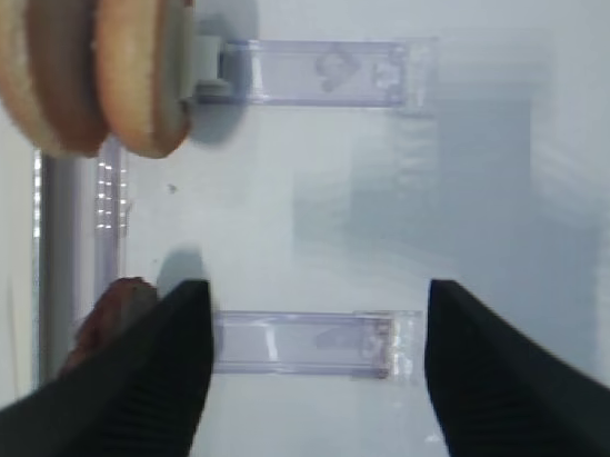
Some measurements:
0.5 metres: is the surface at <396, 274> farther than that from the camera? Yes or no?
No.

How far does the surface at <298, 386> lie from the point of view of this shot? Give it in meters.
0.309 metres.

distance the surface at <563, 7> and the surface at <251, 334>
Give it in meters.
0.240 metres.

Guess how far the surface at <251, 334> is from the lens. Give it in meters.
0.305 metres.

